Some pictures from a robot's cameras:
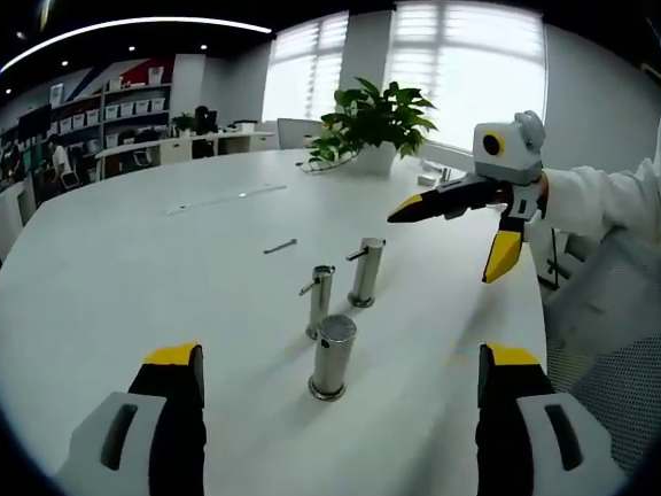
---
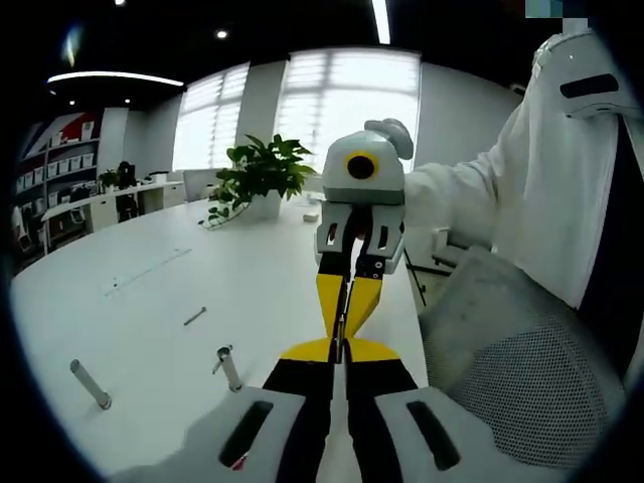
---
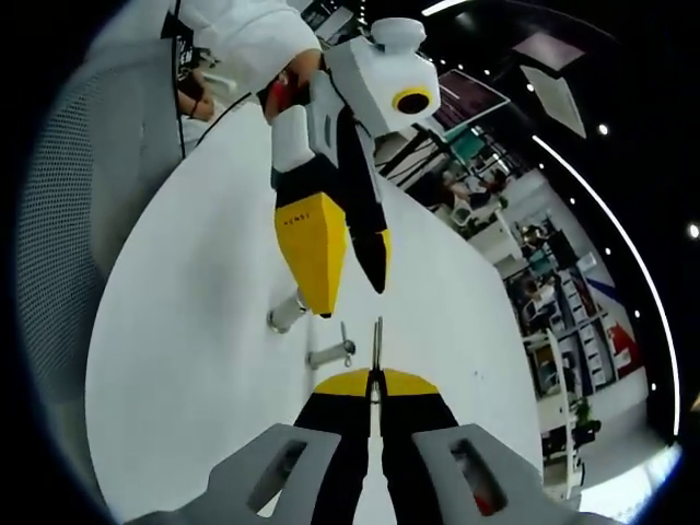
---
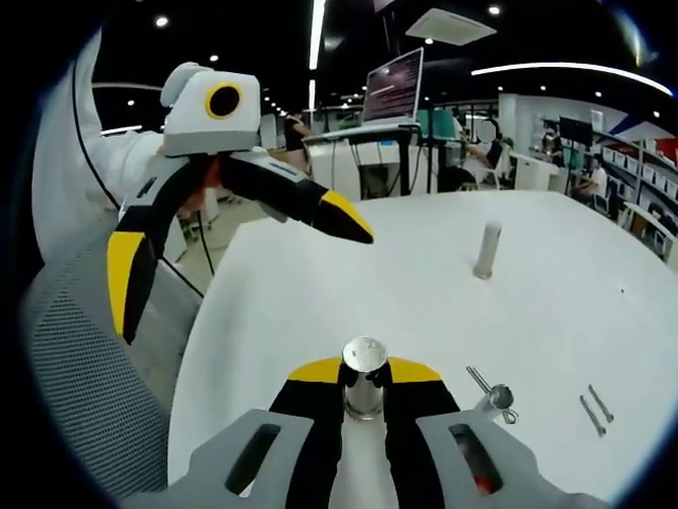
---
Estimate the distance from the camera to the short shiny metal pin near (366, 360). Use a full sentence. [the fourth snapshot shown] The depth of the short shiny metal pin near (366, 360) is 8.9 centimeters.
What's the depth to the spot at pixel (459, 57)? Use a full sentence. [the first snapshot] The distance from the camera to the spot at pixel (459, 57) is 162.7 centimeters.
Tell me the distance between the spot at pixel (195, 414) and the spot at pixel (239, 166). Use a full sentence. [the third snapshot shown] The actual distance between the spot at pixel (195, 414) and the spot at pixel (239, 166) is close to 30.0 centimeters.
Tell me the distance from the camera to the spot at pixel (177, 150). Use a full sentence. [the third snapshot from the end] The distance between the lens and the spot at pixel (177, 150) is 311.0 centimeters.
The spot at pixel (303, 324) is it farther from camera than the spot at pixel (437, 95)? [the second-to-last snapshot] yes
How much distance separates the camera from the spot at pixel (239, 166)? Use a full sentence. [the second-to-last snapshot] The spot at pixel (239, 166) has a depth from the camera of 26.6 centimeters.
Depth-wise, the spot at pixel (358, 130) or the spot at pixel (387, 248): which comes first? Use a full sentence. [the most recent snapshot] The spot at pixel (358, 130) and the spot at pixel (387, 248) differ in depth, and the closer of them is the spot at pixel (387, 248).
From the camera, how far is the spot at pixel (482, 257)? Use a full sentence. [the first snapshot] The z-distance from the camera to the spot at pixel (482, 257) is 34.7 centimeters.
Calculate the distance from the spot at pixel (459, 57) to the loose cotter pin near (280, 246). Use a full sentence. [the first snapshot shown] The Euclidean distance from the spot at pixel (459, 57) to the loose cotter pin near (280, 246) measures 272.4 centimeters.
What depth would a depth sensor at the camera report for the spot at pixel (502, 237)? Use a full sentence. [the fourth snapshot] Measured from the camera, the spot at pixel (502, 237) is 32.2 centimeters away.
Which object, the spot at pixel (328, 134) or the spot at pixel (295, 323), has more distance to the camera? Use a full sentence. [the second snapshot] Between the spot at pixel (328, 134) and the spot at pixel (295, 323), the one lying at greater depth is the spot at pixel (328, 134).
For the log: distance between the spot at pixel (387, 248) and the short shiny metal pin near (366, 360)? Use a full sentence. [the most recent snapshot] The vector from the spot at pixel (387, 248) to the short shiny metal pin near (366, 360) has a length of 23.3 centimeters.
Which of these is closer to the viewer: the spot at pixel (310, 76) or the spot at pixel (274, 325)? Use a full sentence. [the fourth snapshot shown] Between the spot at pixel (310, 76) and the spot at pixel (274, 325), the one closer to the camera is the spot at pixel (274, 325).
